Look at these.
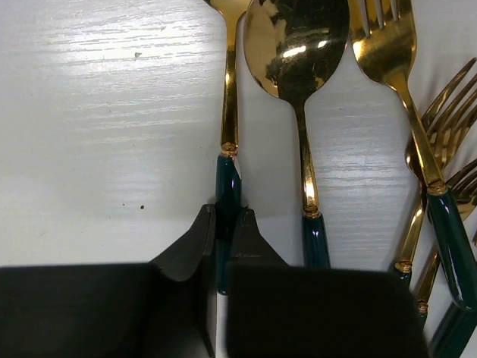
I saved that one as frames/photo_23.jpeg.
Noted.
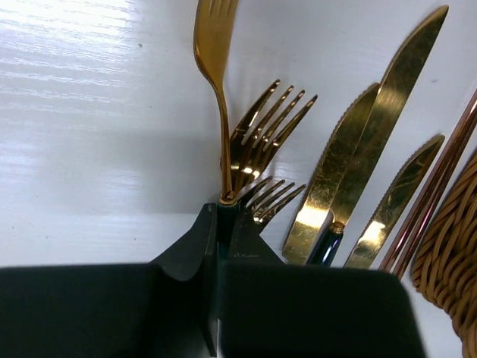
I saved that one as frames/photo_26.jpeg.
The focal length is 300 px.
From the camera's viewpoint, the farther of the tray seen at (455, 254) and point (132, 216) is the tray seen at (455, 254).
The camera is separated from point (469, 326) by 0.159 metres.
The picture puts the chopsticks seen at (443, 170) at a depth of 0.170 metres.
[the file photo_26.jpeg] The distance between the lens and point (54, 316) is 0.031 metres.
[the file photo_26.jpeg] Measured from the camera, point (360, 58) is 0.130 metres away.
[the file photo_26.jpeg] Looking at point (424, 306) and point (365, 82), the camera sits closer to point (365, 82).
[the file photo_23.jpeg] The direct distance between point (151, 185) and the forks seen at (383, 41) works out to 0.117 metres.
